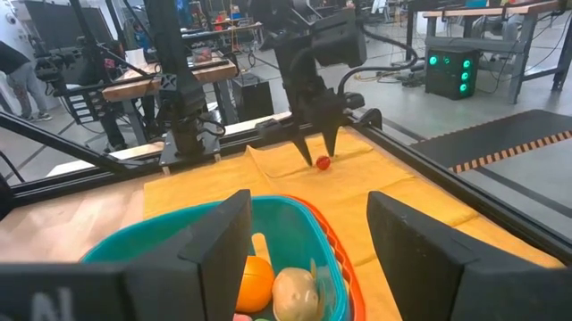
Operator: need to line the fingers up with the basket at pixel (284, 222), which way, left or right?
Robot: Hmm, left.
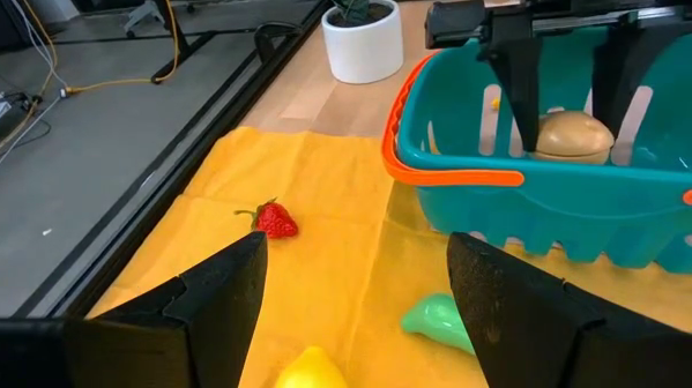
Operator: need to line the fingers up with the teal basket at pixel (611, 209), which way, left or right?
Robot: Hmm, right.
